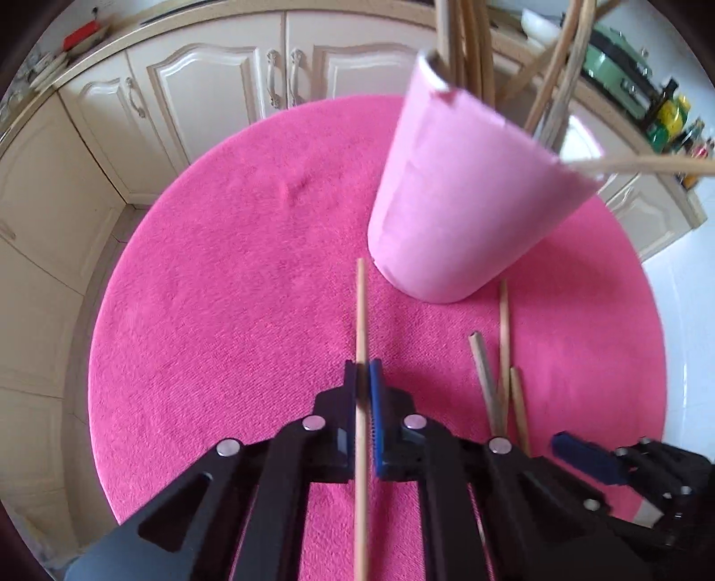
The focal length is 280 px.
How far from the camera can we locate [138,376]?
0.11 metres

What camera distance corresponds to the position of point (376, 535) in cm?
10.2

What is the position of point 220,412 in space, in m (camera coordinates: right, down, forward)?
(-0.068, 0.055, 0.114)

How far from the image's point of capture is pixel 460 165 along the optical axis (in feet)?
0.23

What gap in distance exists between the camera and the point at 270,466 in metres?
0.06

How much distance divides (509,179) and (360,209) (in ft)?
0.36

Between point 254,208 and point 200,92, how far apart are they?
1.777 feet

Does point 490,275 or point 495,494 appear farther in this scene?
point 490,275

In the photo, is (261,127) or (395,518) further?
(261,127)

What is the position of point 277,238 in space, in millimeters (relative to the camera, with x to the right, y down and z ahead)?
(-47, -34, 149)

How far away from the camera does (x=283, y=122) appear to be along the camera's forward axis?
185 mm

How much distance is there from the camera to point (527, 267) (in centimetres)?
16.8

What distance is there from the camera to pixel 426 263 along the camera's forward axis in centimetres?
11.9

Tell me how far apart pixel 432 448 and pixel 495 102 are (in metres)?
0.14

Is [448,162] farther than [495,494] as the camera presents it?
Yes

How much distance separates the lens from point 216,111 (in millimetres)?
450

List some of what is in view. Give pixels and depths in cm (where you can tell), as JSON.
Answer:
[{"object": "pink cup", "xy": [456, 210], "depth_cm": 8.5}, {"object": "green appliance", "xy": [626, 58]}, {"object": "long thin chopstick", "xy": [360, 313], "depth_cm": 13.5}]
